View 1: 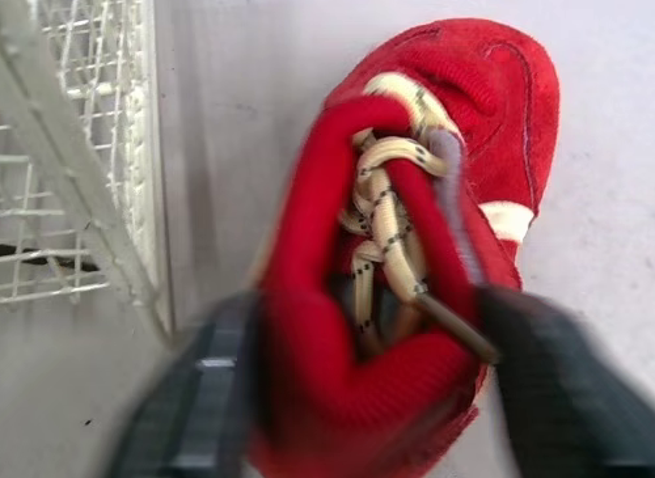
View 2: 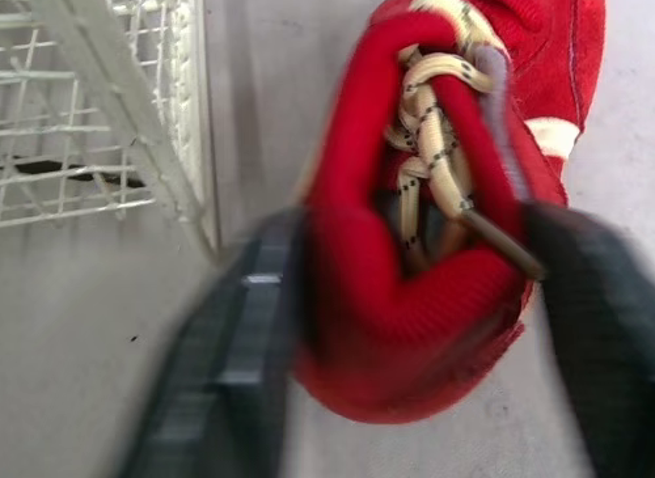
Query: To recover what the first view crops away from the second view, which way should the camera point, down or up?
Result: down
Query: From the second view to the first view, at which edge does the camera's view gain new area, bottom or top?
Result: top
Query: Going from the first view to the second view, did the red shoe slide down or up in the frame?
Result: up
